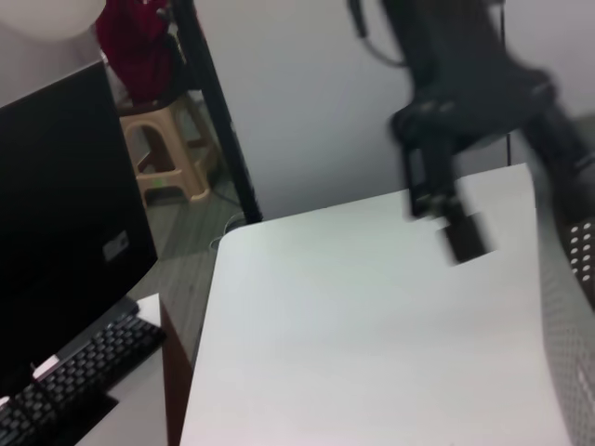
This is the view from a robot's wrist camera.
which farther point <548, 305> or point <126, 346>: point <126, 346>
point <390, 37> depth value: 754 millimeters
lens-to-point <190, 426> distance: 511 millimeters
